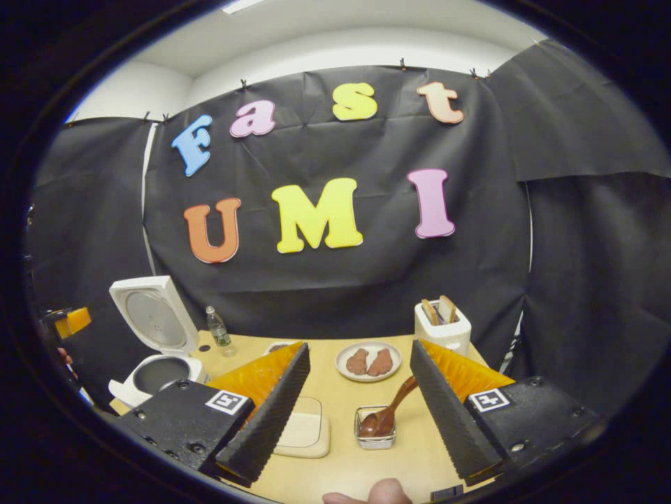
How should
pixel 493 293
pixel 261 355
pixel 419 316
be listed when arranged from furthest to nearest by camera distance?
pixel 493 293
pixel 261 355
pixel 419 316

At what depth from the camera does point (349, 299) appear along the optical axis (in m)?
0.905

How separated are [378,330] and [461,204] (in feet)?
2.311

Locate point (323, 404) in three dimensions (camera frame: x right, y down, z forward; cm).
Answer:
(-4.2, 44.2, 45.5)

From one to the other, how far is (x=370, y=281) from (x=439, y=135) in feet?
2.636

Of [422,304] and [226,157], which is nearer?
[422,304]

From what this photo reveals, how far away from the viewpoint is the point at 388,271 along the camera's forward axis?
0.869 meters

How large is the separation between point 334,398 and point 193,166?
1227mm

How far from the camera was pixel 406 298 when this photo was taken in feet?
2.874

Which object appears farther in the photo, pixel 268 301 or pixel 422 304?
pixel 268 301

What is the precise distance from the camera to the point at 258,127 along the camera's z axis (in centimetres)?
87.0

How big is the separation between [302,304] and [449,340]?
62.5cm

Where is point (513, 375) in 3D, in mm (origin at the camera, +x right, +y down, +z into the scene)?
(945, 762, 741)

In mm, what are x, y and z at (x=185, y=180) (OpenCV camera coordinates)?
(-754, -403, 882)

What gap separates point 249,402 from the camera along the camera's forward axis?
2.60 inches

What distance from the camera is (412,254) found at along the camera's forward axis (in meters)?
0.850

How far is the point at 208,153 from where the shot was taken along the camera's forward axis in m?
0.874

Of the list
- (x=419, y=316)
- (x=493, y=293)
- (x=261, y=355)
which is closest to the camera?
(x=419, y=316)

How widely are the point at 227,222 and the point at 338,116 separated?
2.430 ft

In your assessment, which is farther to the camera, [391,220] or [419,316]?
[391,220]

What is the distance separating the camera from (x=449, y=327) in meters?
0.487

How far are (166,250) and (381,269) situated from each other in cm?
102.4

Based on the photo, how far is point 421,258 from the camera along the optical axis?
853mm
